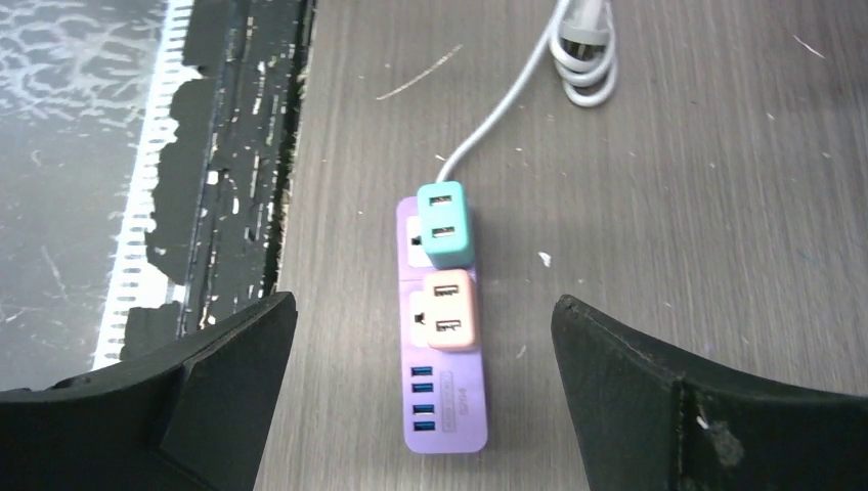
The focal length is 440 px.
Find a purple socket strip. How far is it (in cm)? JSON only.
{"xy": [444, 411], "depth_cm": 25.7}
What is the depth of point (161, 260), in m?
0.337
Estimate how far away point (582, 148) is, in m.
0.315
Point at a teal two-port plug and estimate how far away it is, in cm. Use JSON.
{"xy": [441, 199], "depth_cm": 24.0}
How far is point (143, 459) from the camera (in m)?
0.073
